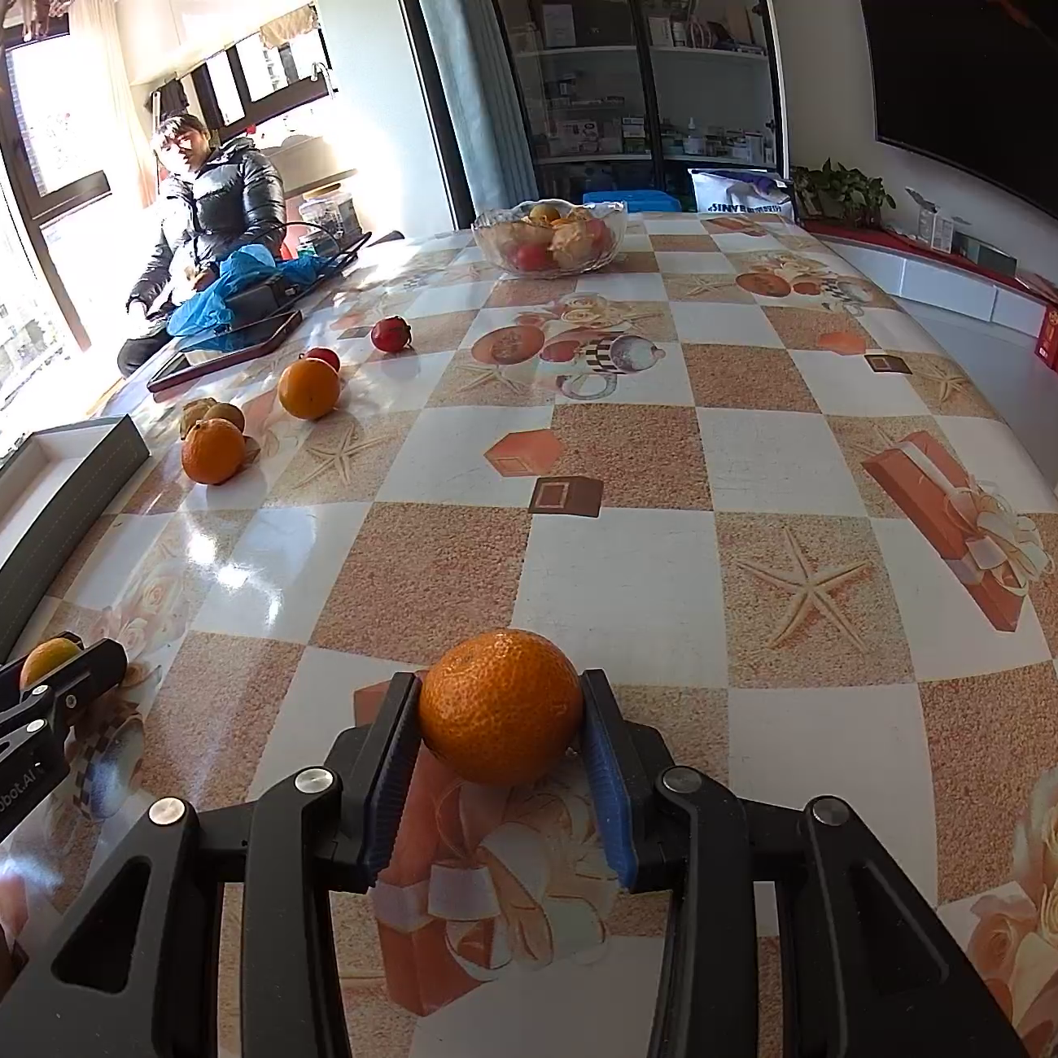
Suppose this picture is shown in an ordinary, unmirrored preview. Does the orange @ 500,710 appear on the right or left side of the phone? -> right
Using a camera frame where z increases straight out from the lens, is the z value of the phone larger than that of the orange @ 500,710? -> yes
To guide a person at the camera from the phone to the orange @ 500,710, do I say go left or right? -> right
Suppose the phone and the orange @ 500,710 were aligned directly in front of the lens, one behind the other. Which would be hidden, the orange @ 500,710 or the phone? -> the phone
